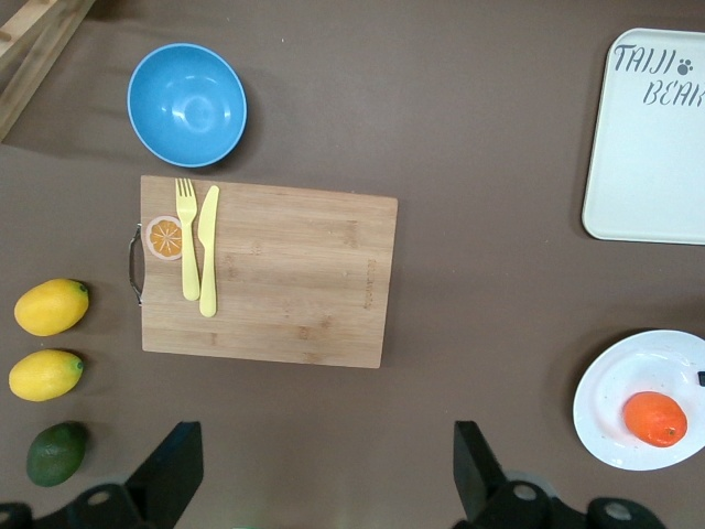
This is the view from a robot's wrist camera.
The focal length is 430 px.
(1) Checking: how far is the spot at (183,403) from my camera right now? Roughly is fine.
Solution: ~614 millimetres
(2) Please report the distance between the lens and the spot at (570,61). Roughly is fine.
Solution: ~541 millimetres
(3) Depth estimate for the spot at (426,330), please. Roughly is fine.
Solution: ~605 millimetres
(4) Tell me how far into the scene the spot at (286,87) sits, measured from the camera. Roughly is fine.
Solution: ~535 millimetres
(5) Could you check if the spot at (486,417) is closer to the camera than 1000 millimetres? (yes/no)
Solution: Yes
